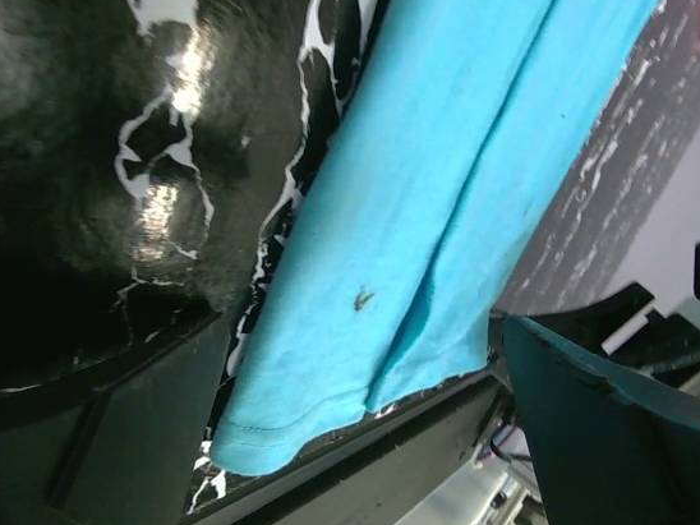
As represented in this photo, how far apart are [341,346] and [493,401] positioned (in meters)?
0.35

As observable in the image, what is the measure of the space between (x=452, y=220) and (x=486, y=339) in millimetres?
136

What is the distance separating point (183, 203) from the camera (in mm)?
123

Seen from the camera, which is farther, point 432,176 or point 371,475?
point 371,475

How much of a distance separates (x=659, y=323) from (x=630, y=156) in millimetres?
191

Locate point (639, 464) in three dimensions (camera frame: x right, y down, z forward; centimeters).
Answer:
(4.4, 3.1, 7.4)

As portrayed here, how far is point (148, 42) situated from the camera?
0.10 meters

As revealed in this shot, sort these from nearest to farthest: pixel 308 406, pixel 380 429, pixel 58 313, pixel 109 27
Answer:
pixel 109 27, pixel 58 313, pixel 308 406, pixel 380 429

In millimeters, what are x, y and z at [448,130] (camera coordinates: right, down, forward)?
(38, -50, 187)

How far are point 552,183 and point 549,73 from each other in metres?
0.09

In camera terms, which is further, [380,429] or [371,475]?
[371,475]

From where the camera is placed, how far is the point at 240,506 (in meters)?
0.23

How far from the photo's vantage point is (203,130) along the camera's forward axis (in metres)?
0.12

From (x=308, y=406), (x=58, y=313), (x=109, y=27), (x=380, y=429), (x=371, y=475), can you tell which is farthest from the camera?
(x=371, y=475)

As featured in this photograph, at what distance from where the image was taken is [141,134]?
10.6 cm

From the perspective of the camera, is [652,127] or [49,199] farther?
[652,127]

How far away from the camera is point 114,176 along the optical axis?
106 mm

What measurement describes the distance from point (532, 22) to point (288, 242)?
130 millimetres

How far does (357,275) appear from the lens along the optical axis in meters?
0.19

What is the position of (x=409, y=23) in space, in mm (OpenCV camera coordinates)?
(17, -68, 140)

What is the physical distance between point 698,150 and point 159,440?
0.83m

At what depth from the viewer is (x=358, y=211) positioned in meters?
0.17

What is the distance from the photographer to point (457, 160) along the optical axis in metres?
0.20
